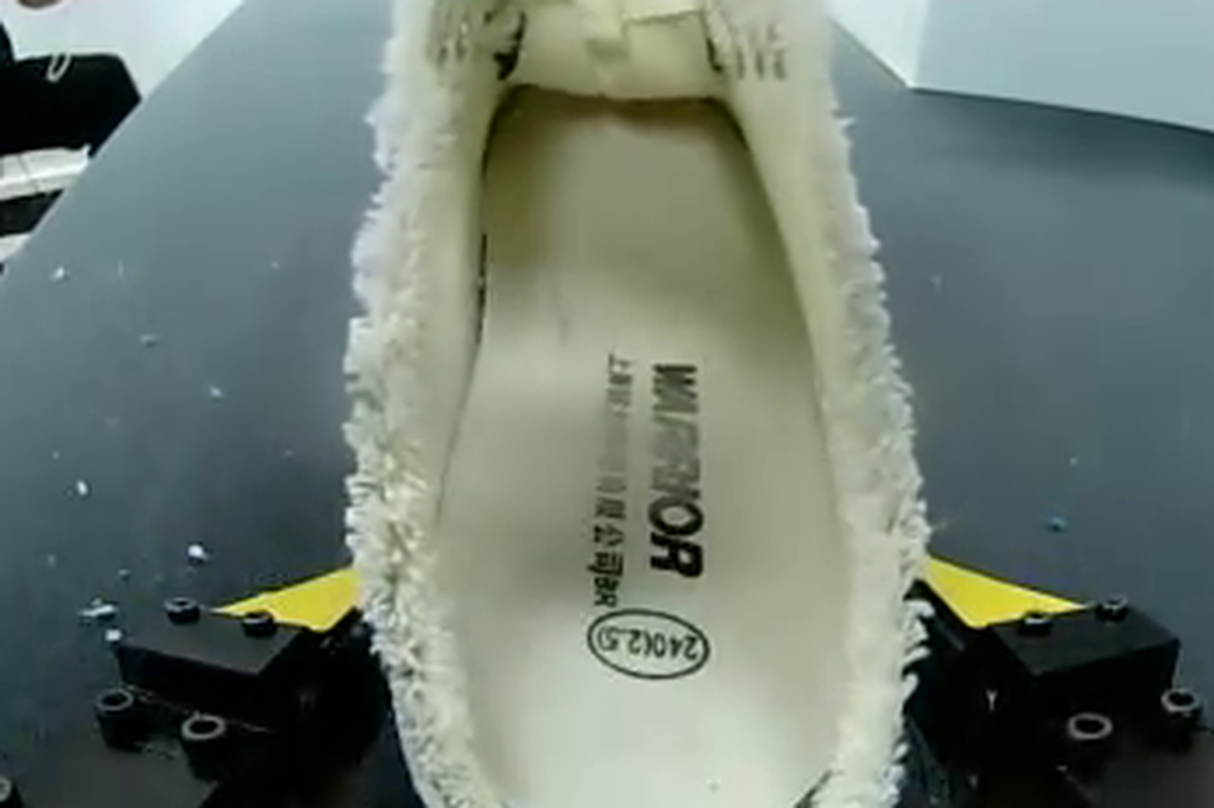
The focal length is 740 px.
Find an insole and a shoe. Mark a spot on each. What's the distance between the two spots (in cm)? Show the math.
Insole: pixel (638, 561), depth ≈ 10.8 cm
Shoe: pixel (638, 491), depth ≈ 11.6 cm
Gap in the image plane ≈ 0.9 cm
Depth gap = 11.6 - 10.8 = 0.8 cm
Distance = sqrt(gap in the image plane^2 + depth gap^2) = sqrt(0.9^2 + 0.8^2) = 1.2 cm
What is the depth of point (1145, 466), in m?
0.162
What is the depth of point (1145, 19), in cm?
33.6
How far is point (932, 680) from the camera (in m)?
0.087
